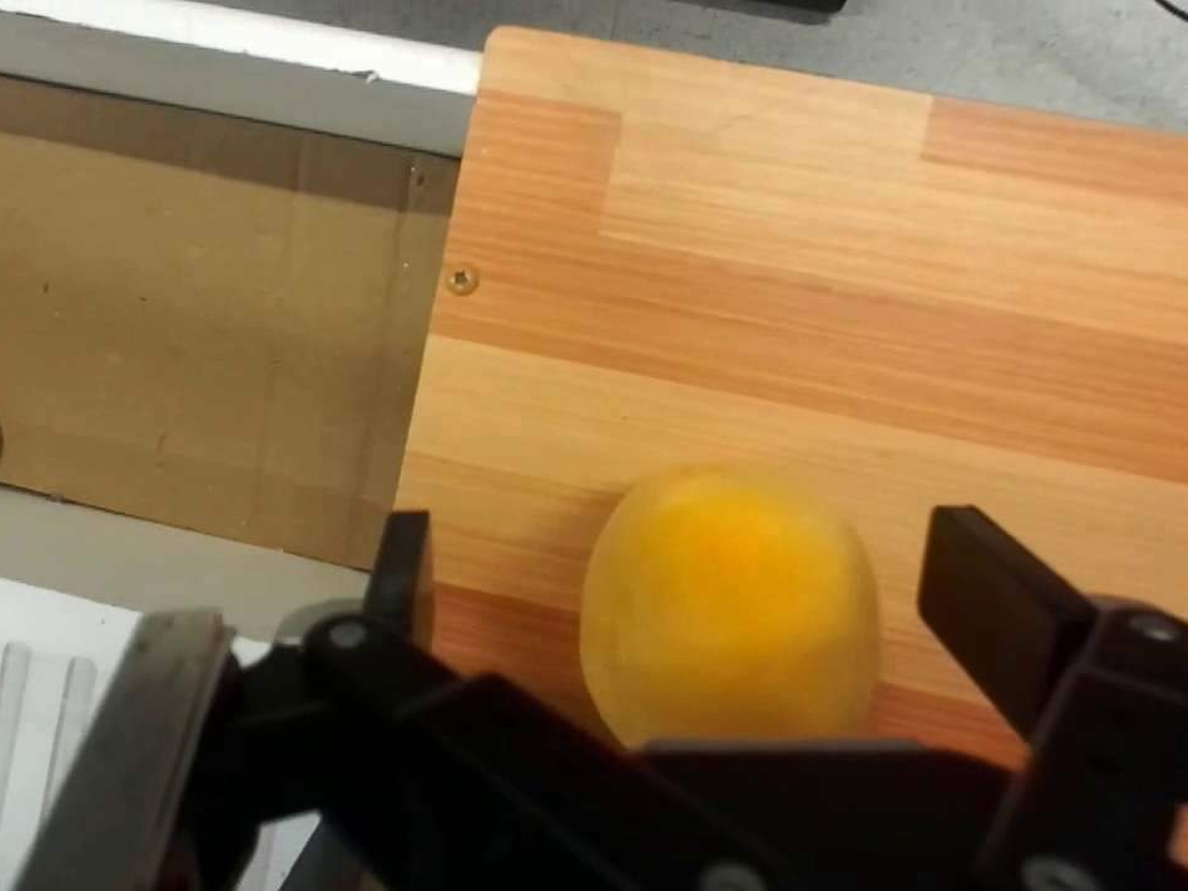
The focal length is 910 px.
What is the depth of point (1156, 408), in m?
0.213
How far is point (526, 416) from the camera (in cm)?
23.0
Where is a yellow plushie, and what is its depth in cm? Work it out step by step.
Pixel: (727, 592)
Edge pixels: (582, 610), (875, 597)
Size in the image = sqrt((875 - 582)^2 + (610 - 597)^2) = 293 px
Real size: about 5.9 cm
Distance from the camera = focal length * real size / size in the image = 910 * 5.9 / 293 = 18.3 cm
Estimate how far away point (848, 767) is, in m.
0.093
